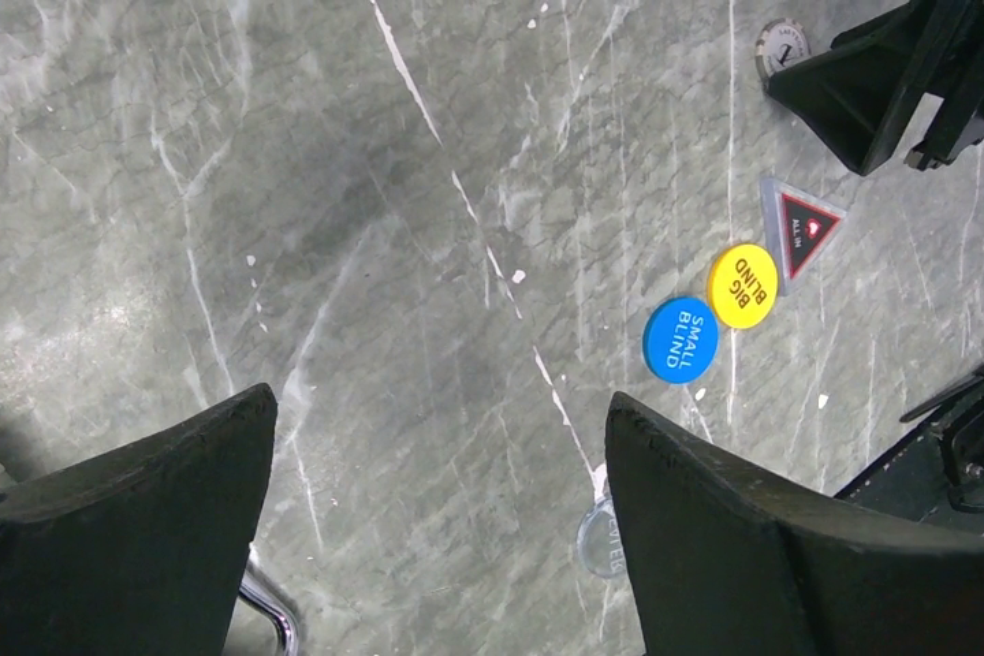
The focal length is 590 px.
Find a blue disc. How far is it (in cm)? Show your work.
Pixel: (681, 334)
Edge pixels: (680, 298), (680, 383)
Size in pixels = 383 - 298 = 85 px
Physical size ≈ 4.9 cm
Distance from the camera = focal length · physical size / size in pixels = 590 · 4.9 / 85 = 34.0 cm
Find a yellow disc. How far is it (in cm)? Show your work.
Pixel: (745, 279)
Edge pixels: (743, 245), (743, 328)
Size in pixels = 328 - 245 = 83 px
Physical size ≈ 4.9 cm
Distance from the camera = focal length · physical size / size in pixels = 590 · 4.9 / 83 = 34.8 cm
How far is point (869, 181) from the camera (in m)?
0.380
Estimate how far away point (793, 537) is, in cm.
6.5
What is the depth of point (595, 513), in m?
0.337
